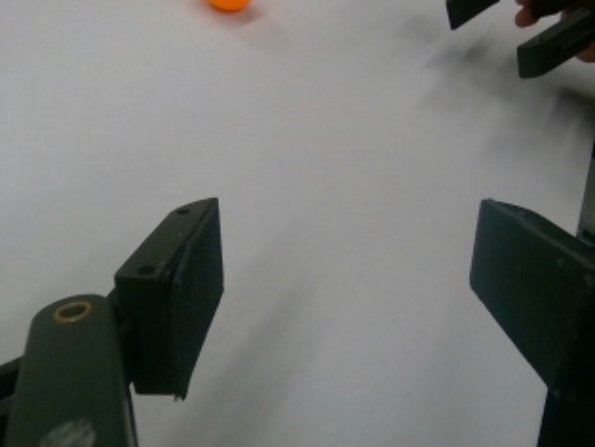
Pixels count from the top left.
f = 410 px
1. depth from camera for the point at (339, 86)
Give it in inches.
10 inches
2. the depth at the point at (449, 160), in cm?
25 centimetres
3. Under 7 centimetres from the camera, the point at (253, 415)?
no
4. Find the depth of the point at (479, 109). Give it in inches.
11 inches
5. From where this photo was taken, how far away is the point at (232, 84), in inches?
9 inches
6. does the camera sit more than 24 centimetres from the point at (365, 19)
yes
